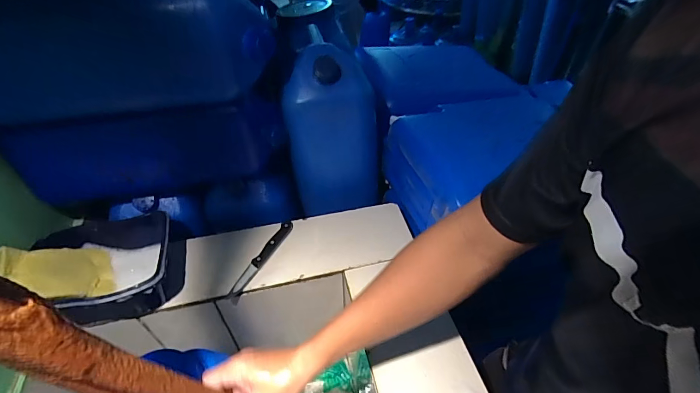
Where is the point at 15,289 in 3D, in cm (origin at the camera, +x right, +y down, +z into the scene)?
(-19.3, 5.4, 20.8)

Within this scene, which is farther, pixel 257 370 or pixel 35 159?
pixel 35 159

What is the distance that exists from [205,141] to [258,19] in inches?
8.47

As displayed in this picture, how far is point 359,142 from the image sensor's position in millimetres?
763

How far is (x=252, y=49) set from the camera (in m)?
0.51

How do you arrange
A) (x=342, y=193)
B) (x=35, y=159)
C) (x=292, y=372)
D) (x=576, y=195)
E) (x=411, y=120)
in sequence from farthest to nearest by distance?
(x=342, y=193), (x=411, y=120), (x=35, y=159), (x=292, y=372), (x=576, y=195)

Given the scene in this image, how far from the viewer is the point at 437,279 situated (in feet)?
1.28

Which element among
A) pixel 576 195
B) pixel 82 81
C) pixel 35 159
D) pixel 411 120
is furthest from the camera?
pixel 411 120

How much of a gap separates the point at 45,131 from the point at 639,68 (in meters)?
0.70

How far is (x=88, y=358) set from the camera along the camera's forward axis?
0.783 feet

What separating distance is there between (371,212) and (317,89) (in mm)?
258

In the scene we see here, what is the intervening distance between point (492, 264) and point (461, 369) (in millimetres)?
208

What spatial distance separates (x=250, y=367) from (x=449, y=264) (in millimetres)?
248

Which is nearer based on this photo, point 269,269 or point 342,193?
point 269,269

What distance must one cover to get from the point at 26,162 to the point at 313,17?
1.806 feet

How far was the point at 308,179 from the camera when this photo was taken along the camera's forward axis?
773 mm

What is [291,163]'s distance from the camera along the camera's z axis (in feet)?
2.37

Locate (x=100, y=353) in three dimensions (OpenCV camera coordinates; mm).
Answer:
(-172, 109, 248)

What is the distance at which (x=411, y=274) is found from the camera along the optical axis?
1.304ft

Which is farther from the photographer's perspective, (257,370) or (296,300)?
(296,300)

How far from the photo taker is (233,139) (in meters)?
0.61

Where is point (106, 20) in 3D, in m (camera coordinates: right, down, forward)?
(-0.302, -0.219, 0.445)

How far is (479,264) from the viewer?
1.244 ft
